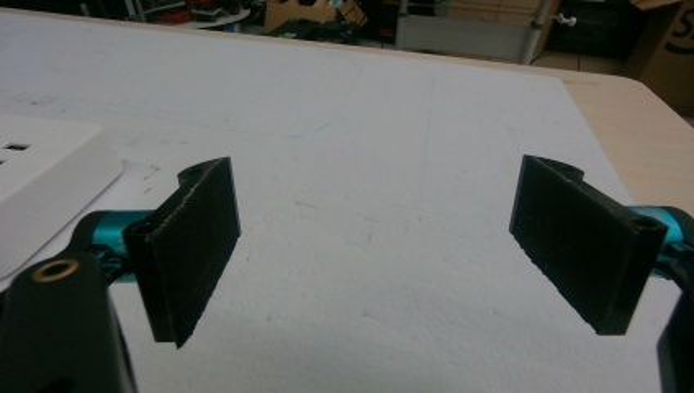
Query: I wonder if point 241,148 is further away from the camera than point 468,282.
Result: yes
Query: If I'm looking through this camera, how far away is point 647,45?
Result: About 186.5 centimeters from the camera.
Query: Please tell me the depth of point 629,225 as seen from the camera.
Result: That's 6.8 centimeters.
